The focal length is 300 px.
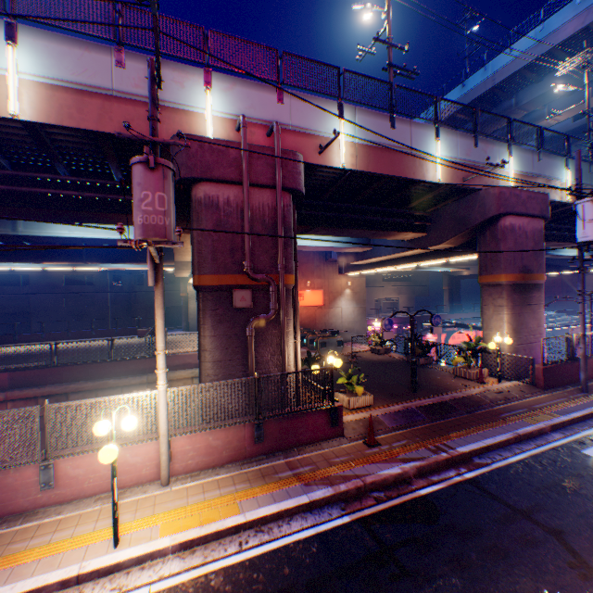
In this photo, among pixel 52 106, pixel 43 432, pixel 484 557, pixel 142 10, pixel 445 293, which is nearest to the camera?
pixel 484 557

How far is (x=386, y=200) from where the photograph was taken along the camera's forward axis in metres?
15.4

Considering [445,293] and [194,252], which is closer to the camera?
[194,252]

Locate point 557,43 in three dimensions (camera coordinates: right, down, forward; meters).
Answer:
(21.63, -21.02, 24.59)

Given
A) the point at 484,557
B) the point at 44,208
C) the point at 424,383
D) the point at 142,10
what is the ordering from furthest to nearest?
the point at 424,383 → the point at 44,208 → the point at 142,10 → the point at 484,557

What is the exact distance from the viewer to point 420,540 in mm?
5477

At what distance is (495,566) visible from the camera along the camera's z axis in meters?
4.92

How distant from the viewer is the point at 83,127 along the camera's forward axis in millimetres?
8492

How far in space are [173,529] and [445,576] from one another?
481 centimetres

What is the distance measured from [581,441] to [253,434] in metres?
9.68

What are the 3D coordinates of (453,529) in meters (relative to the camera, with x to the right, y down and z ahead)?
(3.02, 4.49, 5.71)

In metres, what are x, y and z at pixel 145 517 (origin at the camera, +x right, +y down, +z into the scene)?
(-3.05, 4.45, 5.97)

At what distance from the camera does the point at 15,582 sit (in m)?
4.68

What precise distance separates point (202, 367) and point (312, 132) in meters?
9.33

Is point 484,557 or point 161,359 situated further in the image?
point 161,359

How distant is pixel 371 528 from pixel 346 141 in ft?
40.2

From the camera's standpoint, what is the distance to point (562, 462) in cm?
777

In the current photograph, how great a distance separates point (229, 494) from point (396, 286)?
6251 cm

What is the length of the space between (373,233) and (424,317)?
27.2 metres

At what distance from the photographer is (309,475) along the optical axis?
23.6ft

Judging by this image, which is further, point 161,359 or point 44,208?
point 44,208

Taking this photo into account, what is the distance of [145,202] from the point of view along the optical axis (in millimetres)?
5805

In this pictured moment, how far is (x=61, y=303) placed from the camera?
41.9 m
